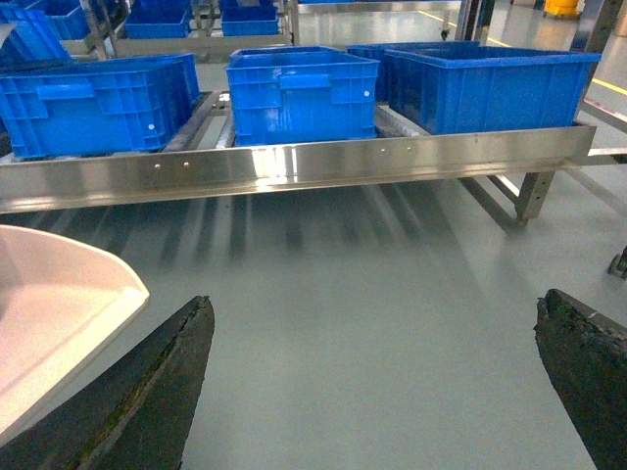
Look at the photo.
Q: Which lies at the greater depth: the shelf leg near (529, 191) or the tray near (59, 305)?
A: the shelf leg
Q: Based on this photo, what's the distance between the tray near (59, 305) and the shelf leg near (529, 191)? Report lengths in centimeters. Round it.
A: 119 centimeters
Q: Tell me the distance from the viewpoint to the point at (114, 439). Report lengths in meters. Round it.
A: 0.06 meters
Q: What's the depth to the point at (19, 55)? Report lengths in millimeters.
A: 1201 millimeters
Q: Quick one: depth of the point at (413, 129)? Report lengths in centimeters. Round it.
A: 89 centimeters
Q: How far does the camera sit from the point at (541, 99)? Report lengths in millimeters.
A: 876 millimeters
